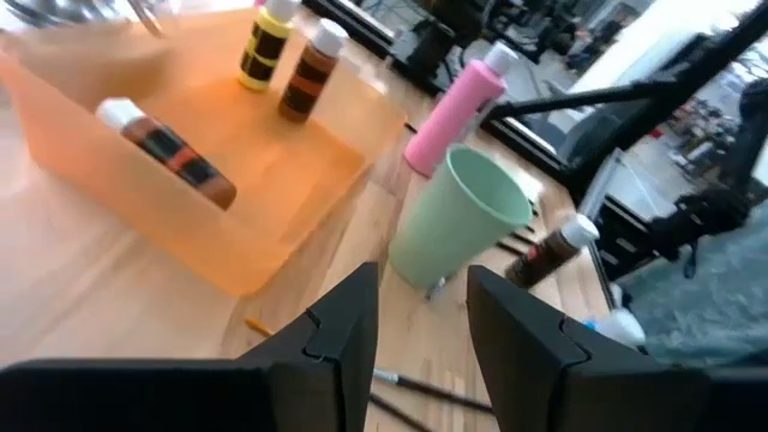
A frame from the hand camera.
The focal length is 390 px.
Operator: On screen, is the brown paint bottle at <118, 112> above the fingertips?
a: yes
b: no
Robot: a
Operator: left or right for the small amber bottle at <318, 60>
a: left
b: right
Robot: a
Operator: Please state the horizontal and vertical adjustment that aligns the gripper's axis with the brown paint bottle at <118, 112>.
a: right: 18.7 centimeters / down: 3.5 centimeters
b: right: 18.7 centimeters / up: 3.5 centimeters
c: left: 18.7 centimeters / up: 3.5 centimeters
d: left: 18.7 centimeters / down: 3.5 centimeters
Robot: c
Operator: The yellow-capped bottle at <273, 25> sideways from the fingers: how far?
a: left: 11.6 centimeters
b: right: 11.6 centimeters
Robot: a
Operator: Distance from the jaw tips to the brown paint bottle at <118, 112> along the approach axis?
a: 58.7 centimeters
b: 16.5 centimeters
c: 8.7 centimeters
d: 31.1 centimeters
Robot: b
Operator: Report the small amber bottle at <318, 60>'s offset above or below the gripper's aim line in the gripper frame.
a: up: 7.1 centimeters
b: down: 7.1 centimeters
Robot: a
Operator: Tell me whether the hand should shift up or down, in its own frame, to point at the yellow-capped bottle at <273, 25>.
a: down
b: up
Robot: b
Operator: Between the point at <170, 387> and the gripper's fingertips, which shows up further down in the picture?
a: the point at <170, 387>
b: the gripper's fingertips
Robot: a
